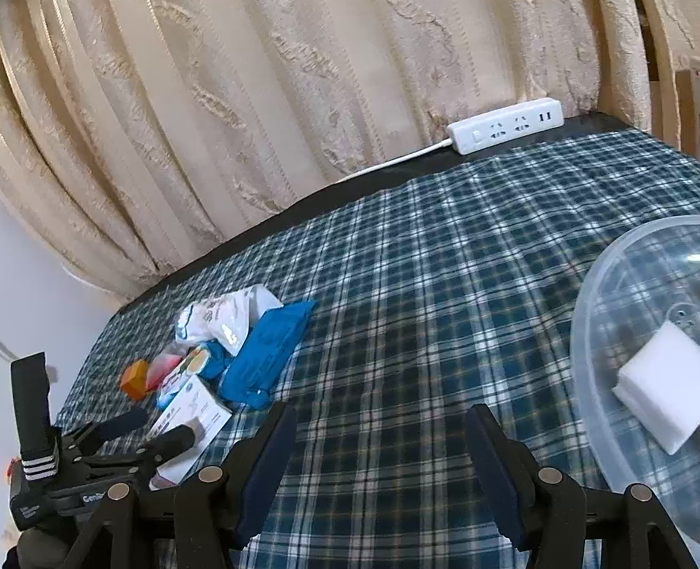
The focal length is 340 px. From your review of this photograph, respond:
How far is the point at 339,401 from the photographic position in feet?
0.70

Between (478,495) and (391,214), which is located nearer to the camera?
(478,495)

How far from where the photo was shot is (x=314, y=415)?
0.21 m

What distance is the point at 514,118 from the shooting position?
404 millimetres

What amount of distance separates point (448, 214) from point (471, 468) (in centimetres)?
25.5

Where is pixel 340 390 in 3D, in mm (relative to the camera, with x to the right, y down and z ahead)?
(-7, 72, 222)

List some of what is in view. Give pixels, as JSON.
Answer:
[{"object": "single clear bowl", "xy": [595, 441]}]

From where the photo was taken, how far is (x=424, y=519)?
0.431 ft

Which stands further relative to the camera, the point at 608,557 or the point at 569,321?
the point at 569,321

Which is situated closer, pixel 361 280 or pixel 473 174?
pixel 361 280

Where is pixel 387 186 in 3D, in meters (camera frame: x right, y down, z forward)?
(0.050, -0.137, 0.453)

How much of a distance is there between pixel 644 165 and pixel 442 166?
0.883 ft

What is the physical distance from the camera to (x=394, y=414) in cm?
18.7

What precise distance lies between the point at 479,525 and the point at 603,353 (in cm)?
11.5

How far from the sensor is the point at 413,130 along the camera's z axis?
1.539 ft

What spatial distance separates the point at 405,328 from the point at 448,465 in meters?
0.11

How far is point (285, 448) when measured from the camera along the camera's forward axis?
0.10 metres

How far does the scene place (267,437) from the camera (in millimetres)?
89
